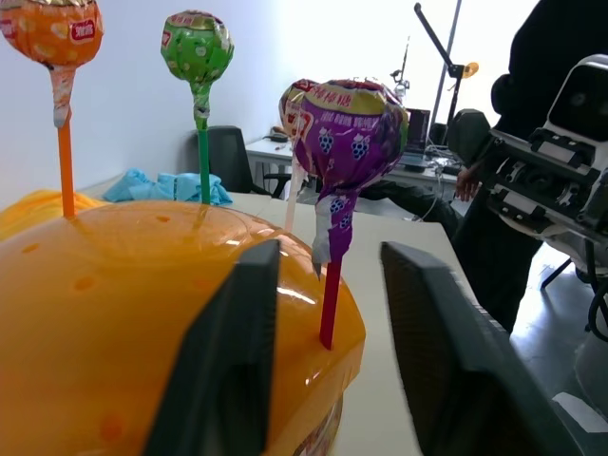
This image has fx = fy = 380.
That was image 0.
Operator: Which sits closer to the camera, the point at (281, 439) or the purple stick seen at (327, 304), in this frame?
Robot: the point at (281, 439)
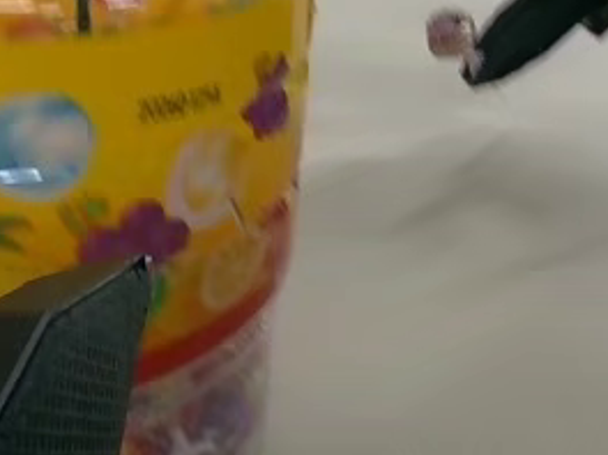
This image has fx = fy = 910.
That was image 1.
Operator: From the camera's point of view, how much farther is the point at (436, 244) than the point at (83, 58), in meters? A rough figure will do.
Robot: about 0.25 meters
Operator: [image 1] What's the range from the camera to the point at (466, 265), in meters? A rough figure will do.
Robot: about 0.38 meters
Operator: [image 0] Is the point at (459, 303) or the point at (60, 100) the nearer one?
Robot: the point at (459, 303)
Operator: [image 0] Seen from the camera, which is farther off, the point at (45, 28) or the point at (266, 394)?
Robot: the point at (45, 28)
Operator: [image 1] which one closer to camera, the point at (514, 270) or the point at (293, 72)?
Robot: the point at (293, 72)
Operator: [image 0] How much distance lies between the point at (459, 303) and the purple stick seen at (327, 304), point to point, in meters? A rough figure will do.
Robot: about 0.05 meters
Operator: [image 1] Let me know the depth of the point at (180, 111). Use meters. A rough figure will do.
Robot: about 0.15 meters
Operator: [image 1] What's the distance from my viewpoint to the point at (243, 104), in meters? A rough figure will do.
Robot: about 0.16 meters
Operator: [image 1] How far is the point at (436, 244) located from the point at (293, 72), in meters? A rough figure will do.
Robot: about 0.23 meters
